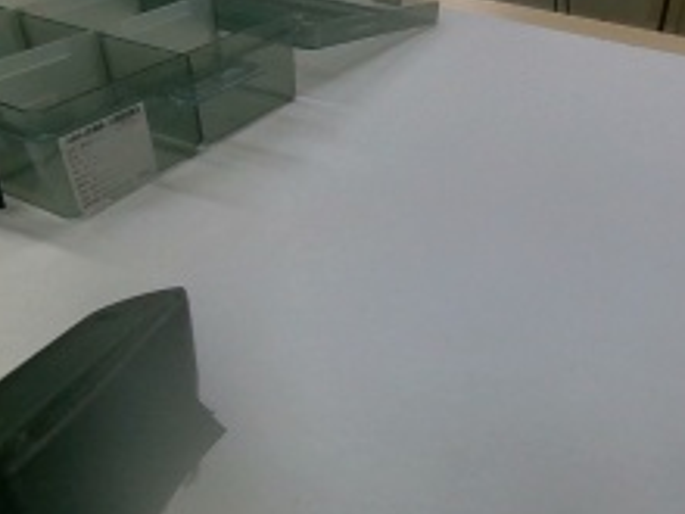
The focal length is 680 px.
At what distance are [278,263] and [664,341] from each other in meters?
0.122

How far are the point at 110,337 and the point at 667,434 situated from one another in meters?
0.137

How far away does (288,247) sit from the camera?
232mm

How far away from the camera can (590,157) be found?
273 millimetres

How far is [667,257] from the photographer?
0.215 meters

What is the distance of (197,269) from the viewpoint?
8.84 inches

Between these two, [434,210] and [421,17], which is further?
[421,17]

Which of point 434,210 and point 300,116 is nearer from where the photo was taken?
point 434,210

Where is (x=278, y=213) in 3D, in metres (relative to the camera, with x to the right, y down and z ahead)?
(-0.021, -0.015, 0.249)

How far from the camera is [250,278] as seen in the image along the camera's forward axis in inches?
8.62

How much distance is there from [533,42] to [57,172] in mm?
267

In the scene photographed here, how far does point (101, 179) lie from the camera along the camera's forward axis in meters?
0.248

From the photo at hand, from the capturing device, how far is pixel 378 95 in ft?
1.081

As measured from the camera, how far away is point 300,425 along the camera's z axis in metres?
0.171

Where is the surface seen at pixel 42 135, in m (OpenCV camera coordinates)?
(-0.091, -0.037, 0.227)

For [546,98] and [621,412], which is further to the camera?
[546,98]
